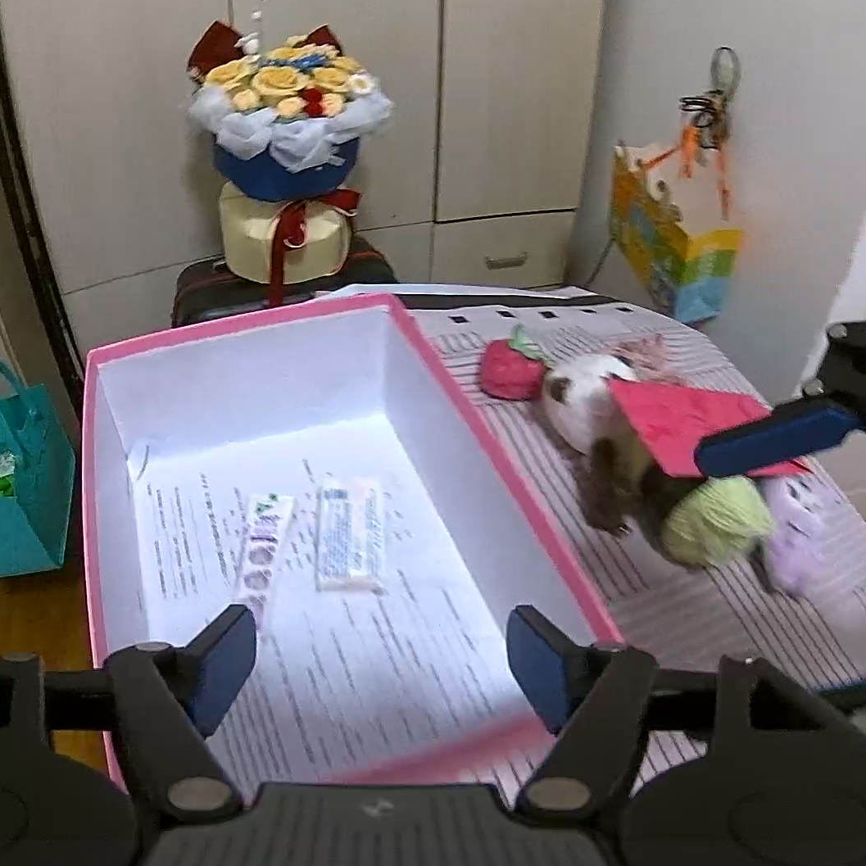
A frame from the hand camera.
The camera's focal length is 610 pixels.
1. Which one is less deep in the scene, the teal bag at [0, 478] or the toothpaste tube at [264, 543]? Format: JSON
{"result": "toothpaste tube"}
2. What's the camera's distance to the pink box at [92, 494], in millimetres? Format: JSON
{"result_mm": 279}
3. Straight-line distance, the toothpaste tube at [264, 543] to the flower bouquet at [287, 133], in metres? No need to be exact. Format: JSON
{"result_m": 0.51}
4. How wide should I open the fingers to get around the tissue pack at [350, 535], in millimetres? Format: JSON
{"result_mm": 40}
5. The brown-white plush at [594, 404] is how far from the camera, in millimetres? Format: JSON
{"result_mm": 407}
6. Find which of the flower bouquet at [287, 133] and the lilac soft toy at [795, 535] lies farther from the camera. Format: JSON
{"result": "flower bouquet"}
